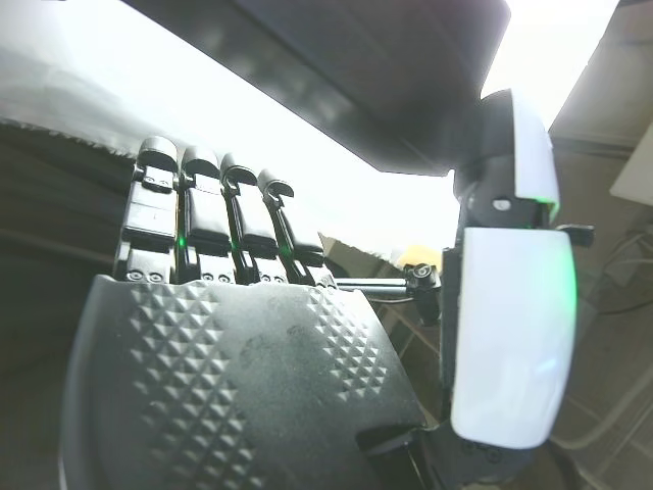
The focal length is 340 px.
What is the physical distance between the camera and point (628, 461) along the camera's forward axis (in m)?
1.513

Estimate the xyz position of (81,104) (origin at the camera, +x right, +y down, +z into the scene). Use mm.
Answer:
(-265, -170, 341)

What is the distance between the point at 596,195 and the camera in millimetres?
1741

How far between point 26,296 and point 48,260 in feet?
0.203

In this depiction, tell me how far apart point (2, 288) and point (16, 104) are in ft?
0.914

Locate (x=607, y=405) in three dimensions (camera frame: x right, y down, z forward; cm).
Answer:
(133.7, 67.4, 163.1)

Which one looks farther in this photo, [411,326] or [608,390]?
[411,326]

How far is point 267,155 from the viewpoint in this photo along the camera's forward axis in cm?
46.6

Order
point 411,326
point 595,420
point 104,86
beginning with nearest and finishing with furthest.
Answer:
point 104,86 → point 595,420 → point 411,326

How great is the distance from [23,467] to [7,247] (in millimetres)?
300

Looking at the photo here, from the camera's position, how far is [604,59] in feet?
6.182

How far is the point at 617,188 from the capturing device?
1.601 meters

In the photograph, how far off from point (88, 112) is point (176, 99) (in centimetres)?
9.0

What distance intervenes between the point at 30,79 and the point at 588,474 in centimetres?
226.4

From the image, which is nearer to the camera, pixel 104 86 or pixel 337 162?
pixel 104 86

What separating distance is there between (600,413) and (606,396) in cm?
9.2

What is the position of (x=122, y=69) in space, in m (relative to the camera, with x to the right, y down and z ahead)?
(-0.218, -0.203, 0.337)

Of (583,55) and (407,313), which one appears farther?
(407,313)

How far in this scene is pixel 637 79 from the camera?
5.833 ft

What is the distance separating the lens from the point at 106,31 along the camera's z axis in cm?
30.7

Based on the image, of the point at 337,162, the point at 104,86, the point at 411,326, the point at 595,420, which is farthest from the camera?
the point at 411,326

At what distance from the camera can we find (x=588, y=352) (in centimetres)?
176.9

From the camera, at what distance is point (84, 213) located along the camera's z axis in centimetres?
57.2
